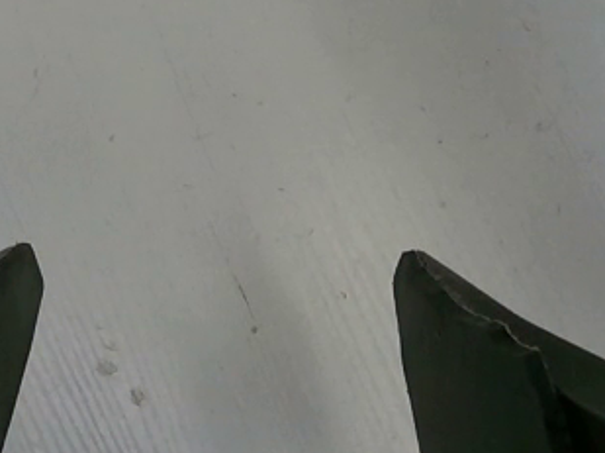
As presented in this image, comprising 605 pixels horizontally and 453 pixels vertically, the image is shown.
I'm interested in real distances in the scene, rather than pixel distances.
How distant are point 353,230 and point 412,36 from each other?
7.9 centimetres

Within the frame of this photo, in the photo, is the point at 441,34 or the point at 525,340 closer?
the point at 525,340

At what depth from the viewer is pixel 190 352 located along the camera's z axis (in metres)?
0.28

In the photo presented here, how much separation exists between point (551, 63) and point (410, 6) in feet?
0.19

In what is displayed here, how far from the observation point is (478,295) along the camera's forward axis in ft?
0.40

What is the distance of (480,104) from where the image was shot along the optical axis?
0.965ft

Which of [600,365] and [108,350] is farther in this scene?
[108,350]

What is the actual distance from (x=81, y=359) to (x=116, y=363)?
0.01 metres

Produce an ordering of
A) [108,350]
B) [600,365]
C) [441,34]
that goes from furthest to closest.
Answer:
1. [441,34]
2. [108,350]
3. [600,365]

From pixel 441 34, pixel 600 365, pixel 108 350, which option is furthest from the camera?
pixel 441 34

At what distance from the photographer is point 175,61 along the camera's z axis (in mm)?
293

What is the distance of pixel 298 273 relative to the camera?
11.15 inches

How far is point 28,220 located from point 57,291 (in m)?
0.03

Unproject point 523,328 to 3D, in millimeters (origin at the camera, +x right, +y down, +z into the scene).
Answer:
(30, 14, 107)

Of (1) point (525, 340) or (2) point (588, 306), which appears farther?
(2) point (588, 306)

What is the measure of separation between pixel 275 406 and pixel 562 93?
159 millimetres

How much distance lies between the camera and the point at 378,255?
0.28 metres

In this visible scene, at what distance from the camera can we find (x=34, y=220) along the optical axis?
28.2cm

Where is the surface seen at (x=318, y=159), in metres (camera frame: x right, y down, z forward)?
(0.006, -0.025, 0.289)

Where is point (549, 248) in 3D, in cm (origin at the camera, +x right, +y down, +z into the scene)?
(9.0, 0.8, 28.7)

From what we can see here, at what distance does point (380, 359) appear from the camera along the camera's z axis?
28.0cm

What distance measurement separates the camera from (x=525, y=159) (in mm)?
292

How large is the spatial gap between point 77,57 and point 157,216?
0.07 m
